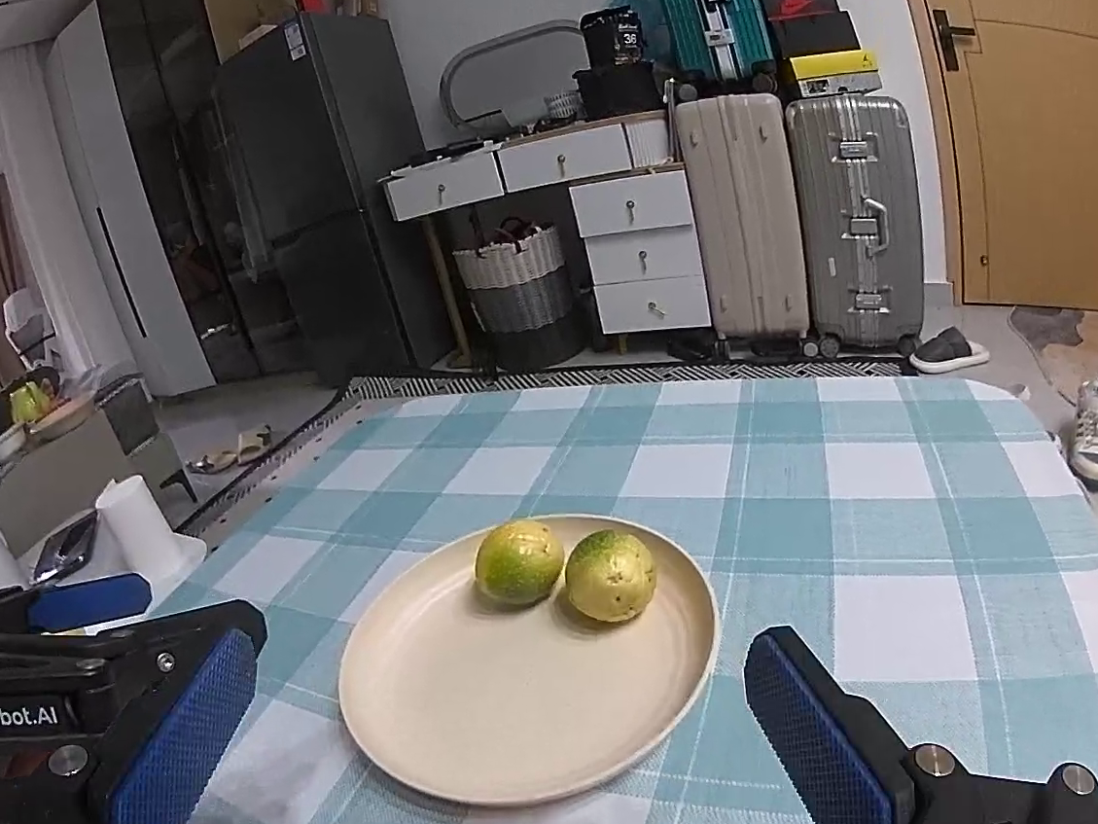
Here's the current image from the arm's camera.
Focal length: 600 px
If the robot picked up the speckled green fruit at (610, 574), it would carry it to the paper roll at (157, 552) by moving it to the left in the frame.
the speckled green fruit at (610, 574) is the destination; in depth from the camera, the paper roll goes closer
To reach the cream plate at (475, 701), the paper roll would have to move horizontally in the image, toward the right.
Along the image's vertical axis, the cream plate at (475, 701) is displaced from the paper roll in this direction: down.
